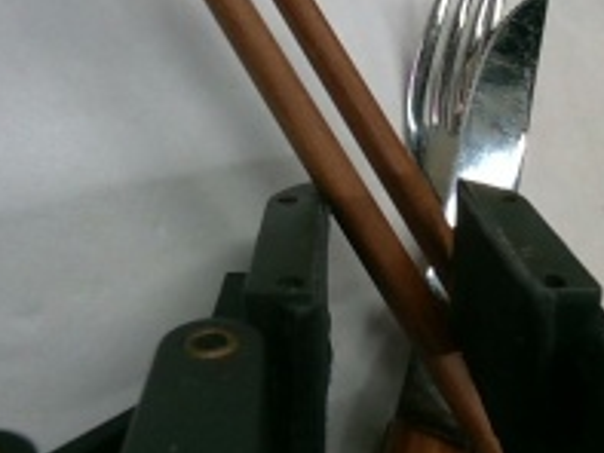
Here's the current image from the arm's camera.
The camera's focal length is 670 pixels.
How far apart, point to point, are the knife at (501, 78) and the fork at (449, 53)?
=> About 1.2 centimetres.
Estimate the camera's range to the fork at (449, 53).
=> It's 14.1 centimetres away.
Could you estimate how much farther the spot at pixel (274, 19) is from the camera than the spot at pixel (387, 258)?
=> 2.3 centimetres farther.
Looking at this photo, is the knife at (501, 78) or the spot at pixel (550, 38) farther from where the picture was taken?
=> I think the spot at pixel (550, 38).
